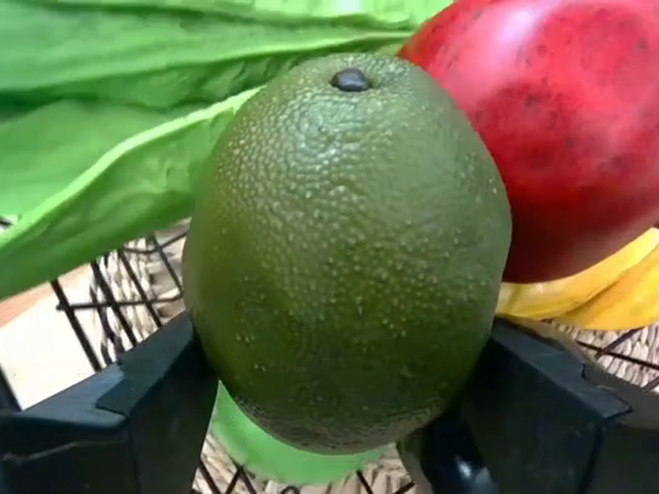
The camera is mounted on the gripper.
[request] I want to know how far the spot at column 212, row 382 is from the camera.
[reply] Roughly 91 millimeters from the viewpoint.
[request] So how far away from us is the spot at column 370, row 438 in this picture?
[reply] About 81 millimeters from the camera.
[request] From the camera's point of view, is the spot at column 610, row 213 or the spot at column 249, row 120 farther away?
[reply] The spot at column 610, row 213 is more distant.
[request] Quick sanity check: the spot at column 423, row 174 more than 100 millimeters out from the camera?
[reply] nope
